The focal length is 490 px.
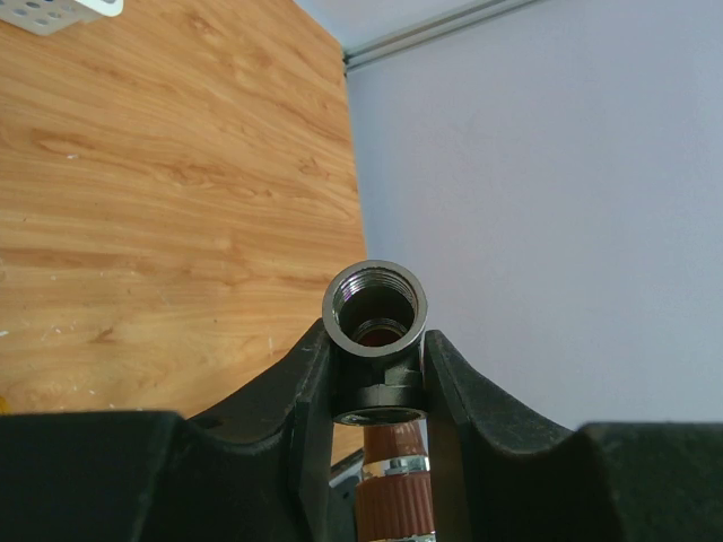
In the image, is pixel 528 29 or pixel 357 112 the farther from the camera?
pixel 357 112

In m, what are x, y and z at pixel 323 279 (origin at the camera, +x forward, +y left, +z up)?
(0.726, 0.055, -0.013)

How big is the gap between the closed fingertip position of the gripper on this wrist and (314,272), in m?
0.56

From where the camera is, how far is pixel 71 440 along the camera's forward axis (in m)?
0.03

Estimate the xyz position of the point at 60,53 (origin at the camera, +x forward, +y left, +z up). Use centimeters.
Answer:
(41.4, 24.9, 18.0)

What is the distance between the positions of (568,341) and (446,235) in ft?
0.91

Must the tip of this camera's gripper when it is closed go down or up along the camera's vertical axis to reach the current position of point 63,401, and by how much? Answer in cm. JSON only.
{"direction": "down", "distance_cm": 7.7}

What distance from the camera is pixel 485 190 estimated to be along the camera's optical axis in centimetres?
85.5

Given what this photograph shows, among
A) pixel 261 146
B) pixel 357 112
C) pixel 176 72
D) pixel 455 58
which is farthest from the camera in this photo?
pixel 357 112

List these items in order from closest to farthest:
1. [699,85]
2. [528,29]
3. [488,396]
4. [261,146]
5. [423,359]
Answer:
[488,396] → [423,359] → [261,146] → [699,85] → [528,29]

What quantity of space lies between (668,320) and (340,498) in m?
0.55

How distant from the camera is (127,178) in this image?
451mm

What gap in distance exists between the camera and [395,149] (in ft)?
3.08

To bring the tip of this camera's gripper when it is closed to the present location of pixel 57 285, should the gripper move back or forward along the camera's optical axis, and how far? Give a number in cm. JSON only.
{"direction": "forward", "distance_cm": 23.1}

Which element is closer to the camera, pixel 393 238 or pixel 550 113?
pixel 550 113

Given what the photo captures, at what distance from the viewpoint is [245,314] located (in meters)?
0.56

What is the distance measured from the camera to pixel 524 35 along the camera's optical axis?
32.74 inches

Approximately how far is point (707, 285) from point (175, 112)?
75.3 centimetres

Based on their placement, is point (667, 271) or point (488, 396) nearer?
point (488, 396)

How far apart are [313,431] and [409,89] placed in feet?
3.06

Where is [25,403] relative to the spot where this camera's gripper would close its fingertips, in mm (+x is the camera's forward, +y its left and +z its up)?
(198, 241, -73)

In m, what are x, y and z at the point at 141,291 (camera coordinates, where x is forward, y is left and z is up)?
(0.446, 0.197, -0.019)

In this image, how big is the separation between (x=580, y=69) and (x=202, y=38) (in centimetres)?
59.1

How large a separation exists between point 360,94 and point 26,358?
0.79 meters

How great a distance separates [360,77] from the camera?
0.98 m

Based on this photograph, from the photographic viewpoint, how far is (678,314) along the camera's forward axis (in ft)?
2.33

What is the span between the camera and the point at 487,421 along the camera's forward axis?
76mm
